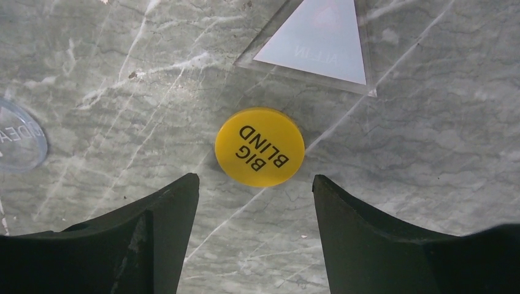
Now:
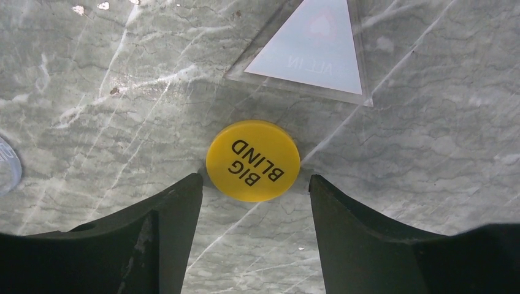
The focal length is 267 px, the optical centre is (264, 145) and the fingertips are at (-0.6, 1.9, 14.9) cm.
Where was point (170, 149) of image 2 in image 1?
[181, 132]
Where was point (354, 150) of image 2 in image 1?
[358, 141]
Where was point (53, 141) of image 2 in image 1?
[76, 121]
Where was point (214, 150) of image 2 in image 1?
[223, 134]
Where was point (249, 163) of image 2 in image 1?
[255, 149]
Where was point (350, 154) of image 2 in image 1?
[354, 144]
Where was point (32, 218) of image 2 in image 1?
[55, 193]
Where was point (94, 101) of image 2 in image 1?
[114, 85]
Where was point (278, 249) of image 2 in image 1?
[282, 236]
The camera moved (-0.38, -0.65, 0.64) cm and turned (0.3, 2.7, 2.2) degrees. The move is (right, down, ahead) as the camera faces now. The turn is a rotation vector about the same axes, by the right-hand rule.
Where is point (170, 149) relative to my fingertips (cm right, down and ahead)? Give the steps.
Match in image 1: (181, 132)
Lens distortion: small
Without the rotation = (181, 132) rotated by (-0.3, -2.7, -2.2) degrees = (167, 137)
Disparity in y = 137 − 149 = -12 px
Pixels from centre = 137 − 145 = -8 px
Depth = (focal length × move down − pixels from centre × move ahead) ÷ disparity = (267 × (-0.65) − (-8) × 0.64) ÷ (-12) = (-173.55 − (-5.12)) ÷ (-12) = -168.43 ÷ (-12) = 14.0 cm
Right of the camera = (x − centre x) × depth ÷ focal length = (170 − 264) × 14.0 ÷ 267 = -4.9 cm
Down from the camera = (y − centre y) × depth ÷ focal length = (149 − 145) × 14.0 ÷ 267 = 0.2 cm
Offset = (right, down, depth) − fingertips = (-4.9, 0.2, 14.0) − (-0.6, 1.9, 14.9) = (-4.3, -1.7, -0.9) cm
Between the fingers? maybe
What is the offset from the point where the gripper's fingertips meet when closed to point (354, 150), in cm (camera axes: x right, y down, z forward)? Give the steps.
Match in image 1: (358, 141)
Lens distortion: small
Without the rotation = (358, 141) rotated by (-0.3, -2.7, -2.2) degrees = (344, 139)
Disparity in y = 139 − 150 = -11 px
Pixels from centre = 139 − 145 = -6 px
Depth = (focal length × move down − pixels from centre × move ahead) ÷ disparity = (267 × (-0.65) − (-6) × 0.64) ÷ (-11) = (-173.55 − (-3.84)) ÷ (-11) = -169.71 ÷ (-11) = 15.4 cm
Right of the camera = (x − centre x) × depth ÷ focal length = (354 − 264) × 15.4 ÷ 267 = 5.2 cm
Down from the camera = (y − centre y) × depth ÷ focal length = (150 − 145) × 15.4 ÷ 267 = 0.3 cm
Offset = (right, down, depth) − fingertips = (5.2, 0.3, 15.4) − (-0.6, 1.9, 14.9) = (5.8, -1.6, 0.5) cm
Between the fingers? no
